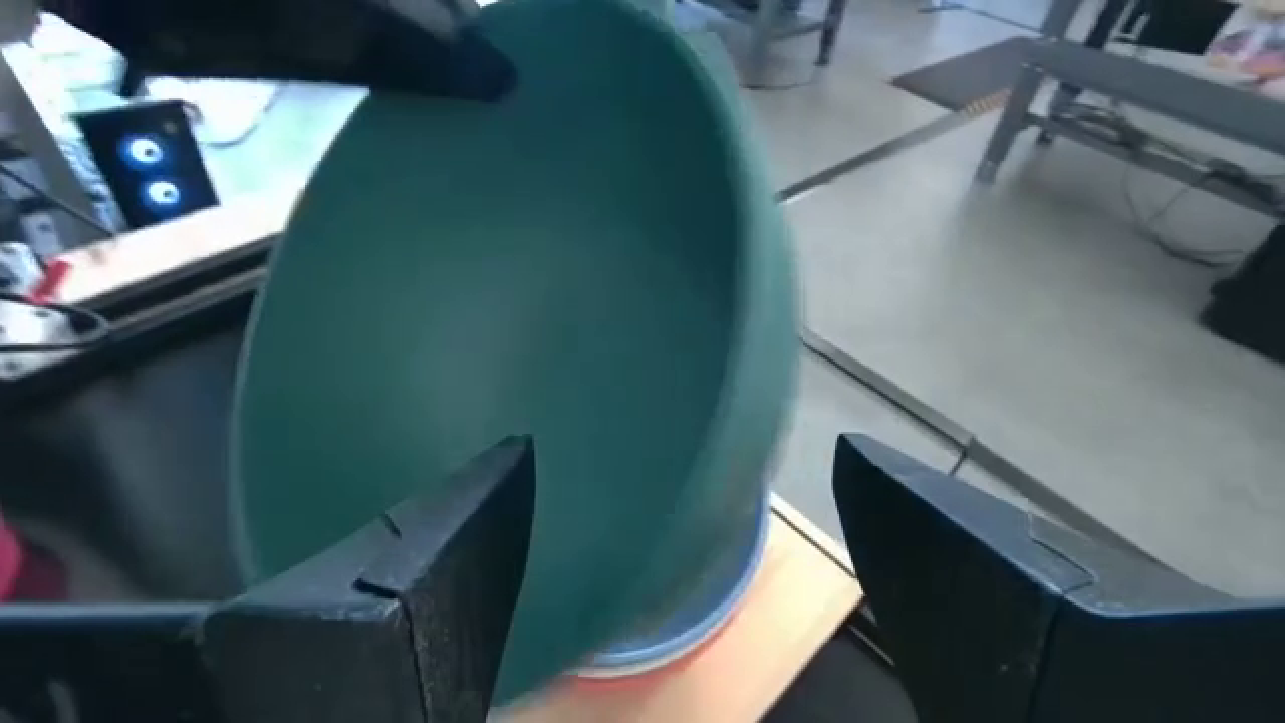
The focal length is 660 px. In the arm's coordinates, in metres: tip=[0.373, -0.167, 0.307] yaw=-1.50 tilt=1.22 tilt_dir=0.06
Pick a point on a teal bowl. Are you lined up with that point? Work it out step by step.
Teal bowl: pixel (533, 280)
Where the gripper would land, going straight down: below the picture
Offset right in the picture: about -0.040 m
Offset up in the picture: about 0.085 m
Picture right, in the arm's axes = (cos(yaw), sin(yaw)) = (cos(-1.50), sin(-1.50)) = (0.071, -0.997)
Picture up, in the arm's axes = (-sin(yaw), cos(yaw)) = (0.997, 0.071)
Move = offset right * picture right + offset up * picture up = -0.040 * (0.071, -0.997) + 0.085 * (0.997, 0.071) = (0.082, 0.046) m
Target = tip + move = (0.373, -0.167) + (0.082, 0.046) = (0.455, -0.121) m
Distance to move = sqrt(0.082^2 + 0.046^2) = 0.094 m
Lined up (within 0.02 m)? 0.094 >= 0.02, so no
